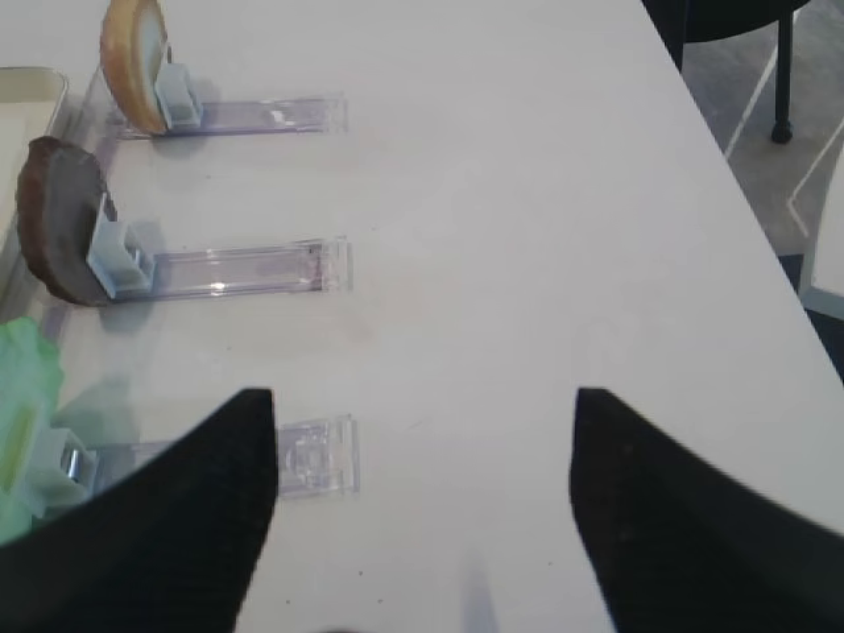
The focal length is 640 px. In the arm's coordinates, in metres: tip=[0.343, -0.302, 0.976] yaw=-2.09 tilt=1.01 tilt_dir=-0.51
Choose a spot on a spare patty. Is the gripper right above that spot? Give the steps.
Spare patty: pixel (58, 224)
Spot straight below the gripper: (423, 626)
Error right in the picture ≈ -0.185 m
Error up in the picture ≈ 0.170 m
Picture right, in the arm's axes = (cos(yaw), sin(yaw)) = (cos(-2.09), sin(-2.09)) = (-0.496, -0.868)
Picture up, in the arm's axes = (-sin(yaw), cos(yaw)) = (0.868, -0.496)
Move = error right × picture right + error up × picture up = -0.185 × (-0.496, -0.868) + 0.170 × (0.868, -0.496) = (0.239, 0.076) m
Goal = tip + move = (0.343, -0.302) + (0.239, 0.076) = (0.582, -0.226) m
Length of the move = √(0.239² + 0.076²) = 0.251 m
Lined up (within 0.02 m)? 0.251 ≥ 0.02, so no
